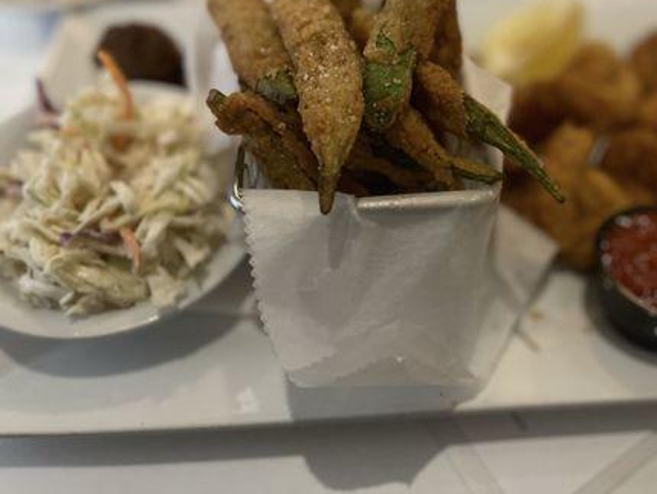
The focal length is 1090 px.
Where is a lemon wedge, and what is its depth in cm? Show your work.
Pixel: (534, 42)
Opposite edges: (488, 69), (582, 13)
Size in pixels = sqrt((582 - 488)**2 + (69 - 13)**2) = 109 px
Actual size ~ 5.5 cm
Depth = focal length * actual size / size in pixels = 1090 * 5.5 / 109 = 55.0 cm
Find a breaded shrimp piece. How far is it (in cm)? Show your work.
Pixel: (578, 196)
Opposite edges: (567, 124), (575, 266)
Size in pixels = sqrt((575 - 567)**2 + (266 - 124)**2) = 142 px
Actual size ~ 6.1 cm
Depth = focal length * actual size / size in pixels = 1090 * 6.1 / 142 = 46.8 cm
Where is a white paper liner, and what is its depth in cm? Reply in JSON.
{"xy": [385, 251], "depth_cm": 36.3}
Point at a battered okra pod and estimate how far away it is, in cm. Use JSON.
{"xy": [323, 78], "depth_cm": 35.7}
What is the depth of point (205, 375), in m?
0.409
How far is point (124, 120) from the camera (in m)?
0.443
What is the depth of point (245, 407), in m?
0.397
